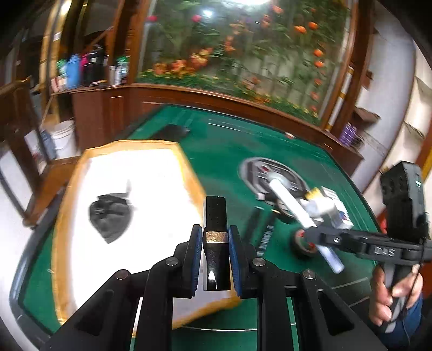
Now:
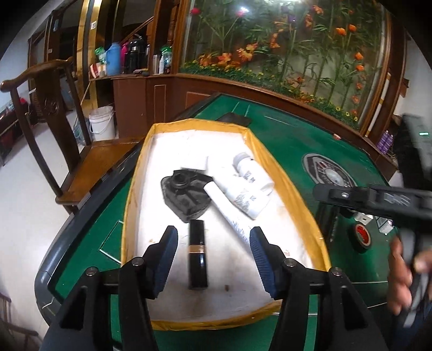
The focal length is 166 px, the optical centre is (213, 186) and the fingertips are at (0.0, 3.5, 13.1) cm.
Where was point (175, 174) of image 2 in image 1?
[97, 200]
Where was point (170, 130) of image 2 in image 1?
[101, 153]
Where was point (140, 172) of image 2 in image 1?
[70, 200]
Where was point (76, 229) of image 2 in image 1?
[31, 252]
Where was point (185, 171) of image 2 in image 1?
[107, 196]
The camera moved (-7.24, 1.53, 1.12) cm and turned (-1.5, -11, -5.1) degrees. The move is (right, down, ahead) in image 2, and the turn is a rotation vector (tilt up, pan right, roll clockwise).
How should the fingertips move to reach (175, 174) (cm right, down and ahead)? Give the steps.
Match in image 1: (97, 200)
Lens distortion: too large to triangulate
Depth by eye ~ 19.5 cm
Right of the camera = (x - centre x) * depth / focal length = (175 - 213) * 19.5 / 166 = -4.5 cm
Down from the camera = (y - centre y) * depth / focal length = (174 - 186) * 19.5 / 166 = -1.4 cm
From the fingertips = (right, down, depth) - fingertips = (-4.5, -1.4, 19.5) - (0.0, 3.5, 13.1) = (-4.5, -4.9, 6.4) cm
Between the fingers? no
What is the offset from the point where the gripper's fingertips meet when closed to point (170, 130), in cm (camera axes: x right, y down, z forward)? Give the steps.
Match in image 1: (101, 153)
Lens distortion: too large to triangulate
Depth by eye ~ 27.5 cm
Right of the camera ~ -7.6 cm
Down from the camera ~ -10.0 cm
From the fingertips = (right, down, depth) - fingertips = (-7.6, -10.0, 27.5) - (0.0, 3.5, 13.1) = (-7.6, -13.5, 14.4) cm
Between the fingers? no
